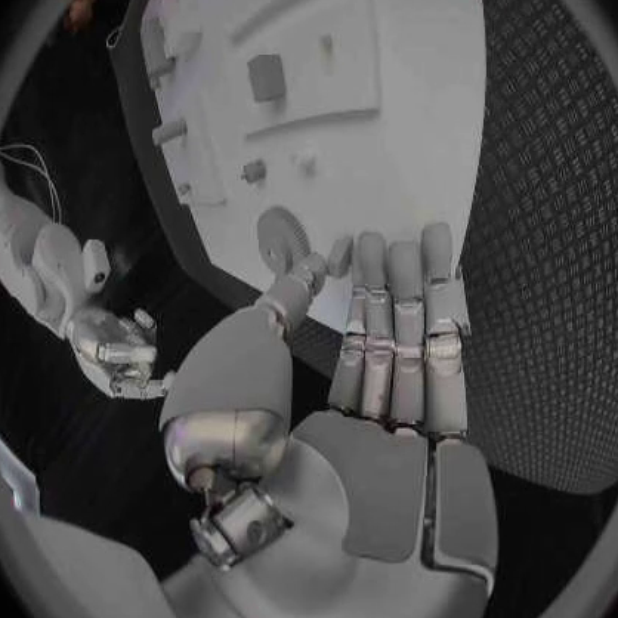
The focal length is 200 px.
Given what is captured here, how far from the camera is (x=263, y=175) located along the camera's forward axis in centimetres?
15.0

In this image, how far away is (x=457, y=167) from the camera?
0.234ft

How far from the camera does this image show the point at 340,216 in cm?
13.2

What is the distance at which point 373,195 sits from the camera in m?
0.109

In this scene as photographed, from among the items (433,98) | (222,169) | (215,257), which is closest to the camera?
(433,98)

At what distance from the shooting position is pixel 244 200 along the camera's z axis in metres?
0.188

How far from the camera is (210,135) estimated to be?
0.525ft

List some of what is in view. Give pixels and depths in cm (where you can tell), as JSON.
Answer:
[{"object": "table", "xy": [553, 240]}, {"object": "round toothed gear", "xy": [281, 237], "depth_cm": 16.0}, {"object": "task board", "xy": [333, 108], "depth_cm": 8.4}]

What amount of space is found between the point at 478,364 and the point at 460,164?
0.125 metres

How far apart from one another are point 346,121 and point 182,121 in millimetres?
180

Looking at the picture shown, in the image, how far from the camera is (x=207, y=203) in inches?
8.57

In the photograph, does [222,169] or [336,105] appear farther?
[222,169]

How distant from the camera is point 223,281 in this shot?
1.228 ft

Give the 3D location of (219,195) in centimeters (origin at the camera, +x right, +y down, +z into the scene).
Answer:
(-10.1, -10.0, 19.7)

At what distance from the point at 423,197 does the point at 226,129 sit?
17.0 cm

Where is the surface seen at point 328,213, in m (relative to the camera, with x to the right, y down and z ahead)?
(0.014, -0.055, 0.136)

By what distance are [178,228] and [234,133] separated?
1.195 feet

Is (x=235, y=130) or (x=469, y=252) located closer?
(x=469, y=252)
